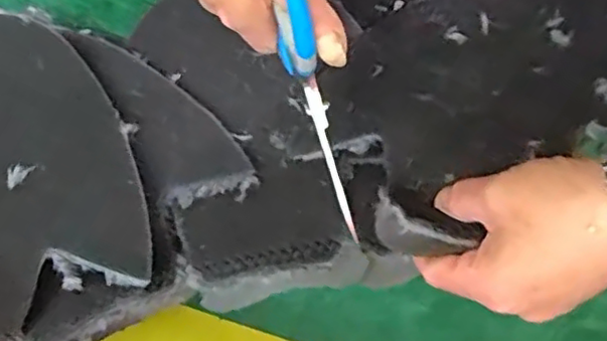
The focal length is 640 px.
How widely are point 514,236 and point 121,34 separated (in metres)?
0.28

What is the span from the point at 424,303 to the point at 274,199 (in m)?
0.12

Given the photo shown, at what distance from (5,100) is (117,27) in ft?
0.30

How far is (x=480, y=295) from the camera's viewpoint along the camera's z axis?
0.30 metres

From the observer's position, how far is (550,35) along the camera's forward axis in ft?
1.20

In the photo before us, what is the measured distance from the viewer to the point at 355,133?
383 mm

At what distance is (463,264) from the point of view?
304 millimetres

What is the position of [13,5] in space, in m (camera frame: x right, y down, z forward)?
(-0.206, -0.117, 0.424)

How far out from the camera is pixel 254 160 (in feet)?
1.30

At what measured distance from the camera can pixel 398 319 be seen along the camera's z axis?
16.43 inches

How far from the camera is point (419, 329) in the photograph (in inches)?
16.49

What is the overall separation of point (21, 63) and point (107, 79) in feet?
0.18

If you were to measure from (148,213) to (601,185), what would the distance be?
0.23 metres

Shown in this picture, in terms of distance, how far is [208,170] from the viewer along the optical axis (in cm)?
39.3

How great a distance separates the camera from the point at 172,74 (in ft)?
1.36

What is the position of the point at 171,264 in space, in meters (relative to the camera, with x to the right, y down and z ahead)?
(-0.078, 0.054, 0.365)

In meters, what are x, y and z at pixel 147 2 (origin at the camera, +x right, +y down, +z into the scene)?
(-0.111, -0.119, 0.432)

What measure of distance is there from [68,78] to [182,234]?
12.6 centimetres
